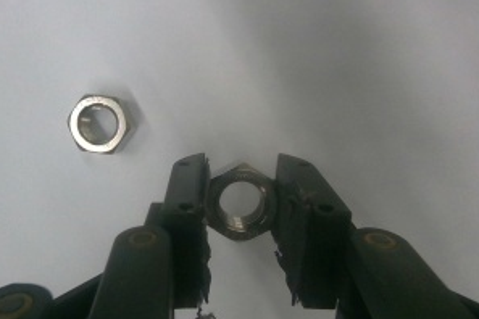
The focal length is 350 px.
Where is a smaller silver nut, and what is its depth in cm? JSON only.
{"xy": [94, 142], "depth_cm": 13.2}
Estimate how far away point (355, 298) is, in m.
0.070
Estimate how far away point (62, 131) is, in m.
0.140
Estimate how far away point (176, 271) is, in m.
0.080
